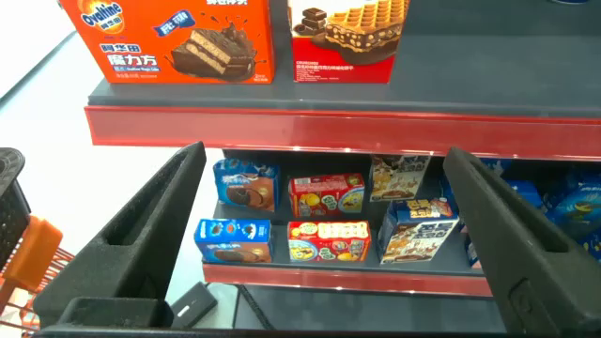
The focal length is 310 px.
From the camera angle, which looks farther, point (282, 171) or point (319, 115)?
point (282, 171)

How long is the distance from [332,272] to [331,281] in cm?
2.7

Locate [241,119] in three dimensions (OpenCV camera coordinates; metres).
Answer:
(-0.055, -0.048, 0.293)

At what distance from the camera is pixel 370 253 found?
1.971 feet

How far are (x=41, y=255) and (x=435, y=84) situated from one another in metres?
0.48

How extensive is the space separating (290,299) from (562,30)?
0.86 m

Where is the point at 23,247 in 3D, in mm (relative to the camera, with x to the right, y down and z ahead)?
(-317, 88, 358)

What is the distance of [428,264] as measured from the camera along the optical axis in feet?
1.94

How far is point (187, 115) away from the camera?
0.975 feet

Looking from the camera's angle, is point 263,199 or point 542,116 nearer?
point 542,116

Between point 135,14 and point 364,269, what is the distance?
0.52 m

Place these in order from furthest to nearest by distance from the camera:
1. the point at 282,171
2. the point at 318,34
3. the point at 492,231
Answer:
1. the point at 282,171
2. the point at 318,34
3. the point at 492,231

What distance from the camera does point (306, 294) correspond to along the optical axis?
947 millimetres

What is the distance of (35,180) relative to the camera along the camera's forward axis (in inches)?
55.65

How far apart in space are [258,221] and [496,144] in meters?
0.39

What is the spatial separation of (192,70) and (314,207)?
406 mm

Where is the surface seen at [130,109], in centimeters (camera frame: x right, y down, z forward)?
(-16.3, -5.9, 30.1)

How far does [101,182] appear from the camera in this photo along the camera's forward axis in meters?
1.40

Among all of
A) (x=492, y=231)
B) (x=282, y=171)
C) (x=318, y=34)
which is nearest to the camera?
(x=492, y=231)

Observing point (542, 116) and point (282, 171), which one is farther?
point (282, 171)

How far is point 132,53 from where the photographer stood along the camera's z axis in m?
0.29

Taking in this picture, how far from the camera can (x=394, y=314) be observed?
2.986 ft

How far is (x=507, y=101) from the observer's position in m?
0.29
